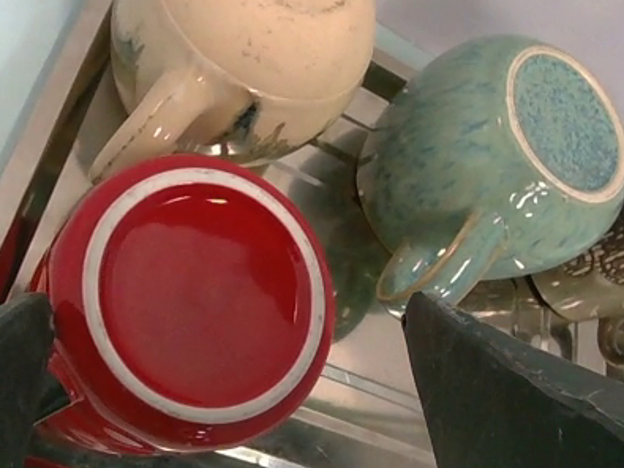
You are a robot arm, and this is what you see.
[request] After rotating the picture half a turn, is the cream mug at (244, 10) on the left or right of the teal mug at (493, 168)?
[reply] right
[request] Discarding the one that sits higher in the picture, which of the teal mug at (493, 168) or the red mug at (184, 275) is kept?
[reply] the red mug
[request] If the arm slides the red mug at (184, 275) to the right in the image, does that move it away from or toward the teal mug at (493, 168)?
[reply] toward
